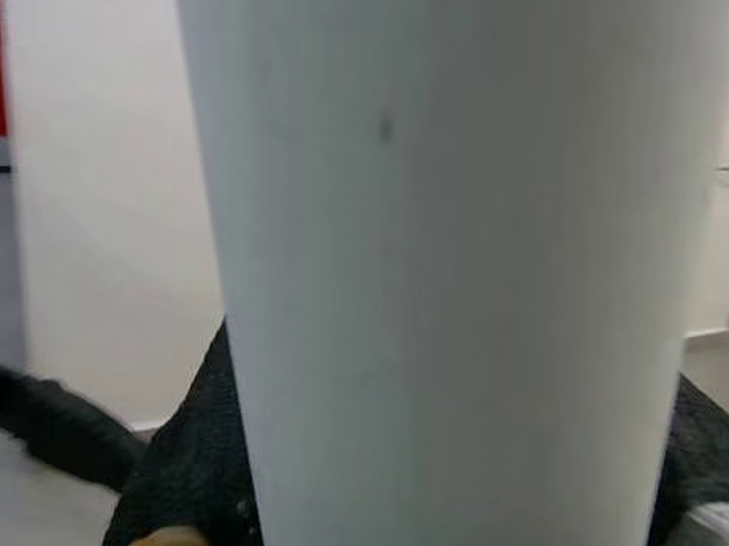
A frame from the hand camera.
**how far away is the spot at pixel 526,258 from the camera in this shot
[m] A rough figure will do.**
0.05

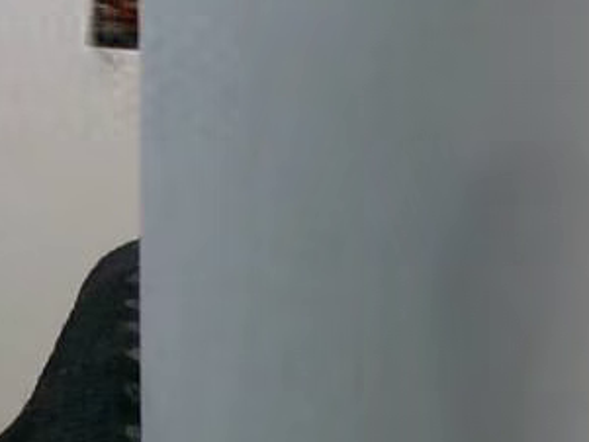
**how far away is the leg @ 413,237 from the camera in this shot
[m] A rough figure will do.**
0.05

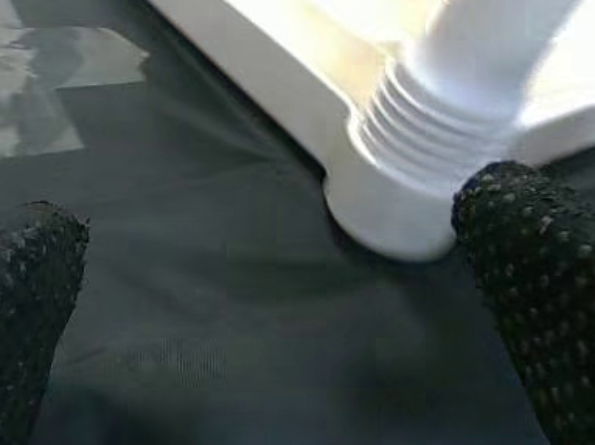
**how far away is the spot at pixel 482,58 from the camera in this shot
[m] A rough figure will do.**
0.20

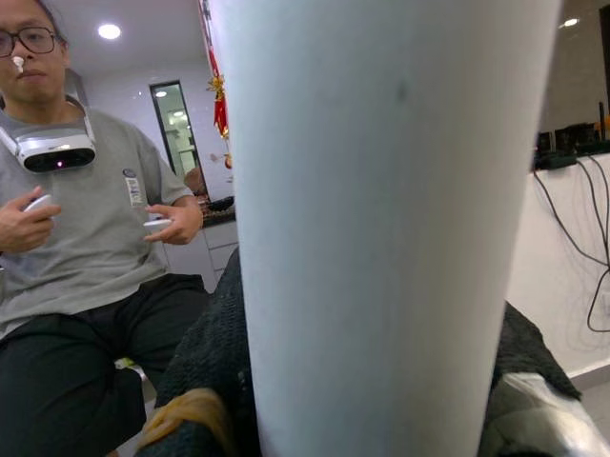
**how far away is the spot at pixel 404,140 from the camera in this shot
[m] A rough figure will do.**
0.05

